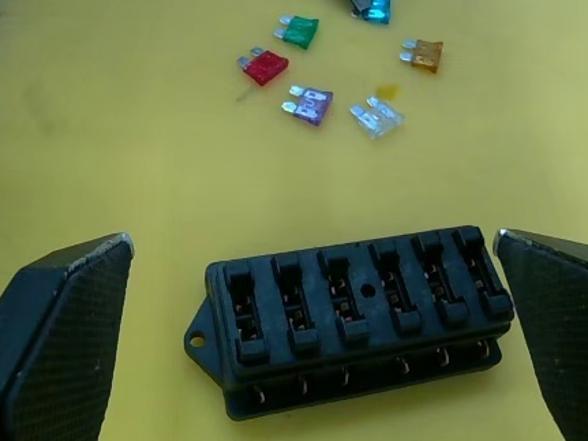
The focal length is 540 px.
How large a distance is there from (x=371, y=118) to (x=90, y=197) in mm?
125

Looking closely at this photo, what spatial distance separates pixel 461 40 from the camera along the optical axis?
0.888 feet

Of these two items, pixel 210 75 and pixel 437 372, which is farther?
pixel 210 75

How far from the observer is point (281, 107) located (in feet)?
0.774

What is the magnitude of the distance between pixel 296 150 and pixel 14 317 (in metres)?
0.169

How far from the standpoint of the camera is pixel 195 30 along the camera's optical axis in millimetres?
251

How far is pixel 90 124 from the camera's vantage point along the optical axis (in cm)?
21.7

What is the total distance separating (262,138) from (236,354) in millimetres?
103

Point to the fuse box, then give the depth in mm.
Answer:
(358, 316), 165 mm

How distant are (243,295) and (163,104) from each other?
0.105 meters

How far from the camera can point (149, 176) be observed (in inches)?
8.24

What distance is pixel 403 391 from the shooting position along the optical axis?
0.184 m

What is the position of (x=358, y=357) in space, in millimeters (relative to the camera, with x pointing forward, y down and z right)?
(161, 41, 19)

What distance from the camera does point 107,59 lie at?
0.773 ft

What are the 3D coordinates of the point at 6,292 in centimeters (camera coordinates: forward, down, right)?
(7.1, 1.0, -3.9)

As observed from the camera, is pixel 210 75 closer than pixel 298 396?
No

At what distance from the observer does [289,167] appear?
0.222 meters

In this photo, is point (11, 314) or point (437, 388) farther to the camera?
point (437, 388)
